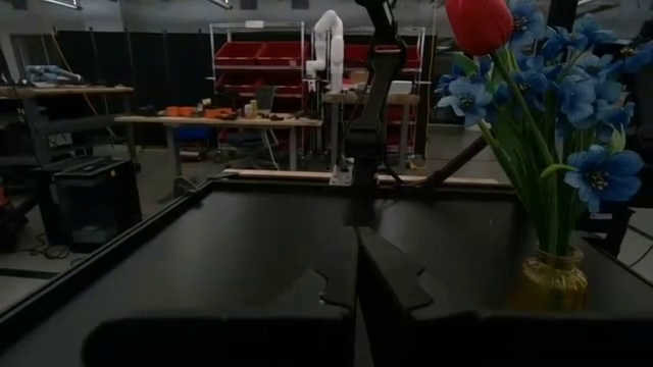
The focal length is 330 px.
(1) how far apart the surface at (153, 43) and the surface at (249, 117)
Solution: 104.8 inches
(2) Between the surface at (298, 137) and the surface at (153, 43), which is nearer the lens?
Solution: the surface at (298, 137)
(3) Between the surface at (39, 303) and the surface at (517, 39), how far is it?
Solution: 21.3 inches
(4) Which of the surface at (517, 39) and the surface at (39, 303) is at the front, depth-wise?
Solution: the surface at (517, 39)
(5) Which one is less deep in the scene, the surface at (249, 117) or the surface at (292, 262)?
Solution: the surface at (292, 262)
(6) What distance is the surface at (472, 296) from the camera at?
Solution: 16.2 inches
